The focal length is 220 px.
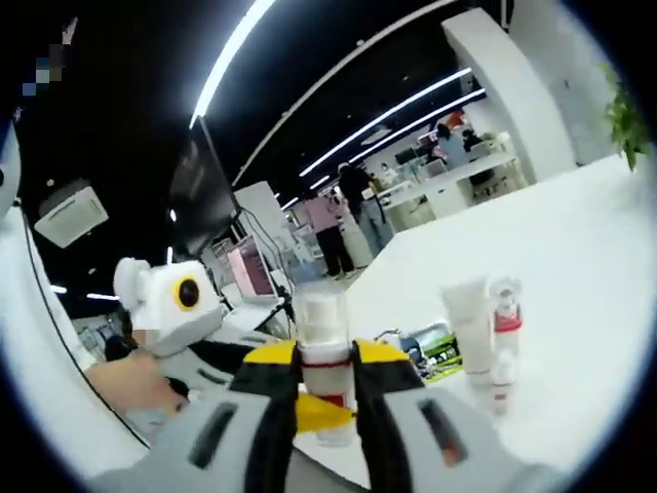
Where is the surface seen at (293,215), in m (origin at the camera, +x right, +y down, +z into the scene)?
(-0.804, -0.725, 5.058)

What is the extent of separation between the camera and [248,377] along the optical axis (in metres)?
0.07

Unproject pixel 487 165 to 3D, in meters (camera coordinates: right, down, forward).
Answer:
(1.803, -0.898, 1.803)

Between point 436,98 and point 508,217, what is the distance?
5.09m

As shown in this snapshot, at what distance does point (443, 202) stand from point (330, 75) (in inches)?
83.66

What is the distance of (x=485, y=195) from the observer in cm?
245.0

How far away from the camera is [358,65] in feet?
7.25

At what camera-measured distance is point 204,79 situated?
131.2 cm

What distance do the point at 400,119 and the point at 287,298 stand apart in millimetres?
5285

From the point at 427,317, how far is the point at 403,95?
455.2 cm

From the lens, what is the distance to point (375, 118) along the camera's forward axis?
404.6cm

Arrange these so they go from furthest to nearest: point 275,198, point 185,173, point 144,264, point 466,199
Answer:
1. point 275,198
2. point 466,199
3. point 185,173
4. point 144,264

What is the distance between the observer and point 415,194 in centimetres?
249.8

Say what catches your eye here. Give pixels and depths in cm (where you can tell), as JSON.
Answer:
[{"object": "white tube", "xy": [469, 334], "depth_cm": 20.0}, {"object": "small red-collared bottle", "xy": [502, 344]}]

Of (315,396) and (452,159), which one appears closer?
(315,396)

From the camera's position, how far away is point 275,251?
445.8cm

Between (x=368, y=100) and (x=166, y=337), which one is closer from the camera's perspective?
(x=166, y=337)

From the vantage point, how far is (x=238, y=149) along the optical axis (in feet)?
10.34
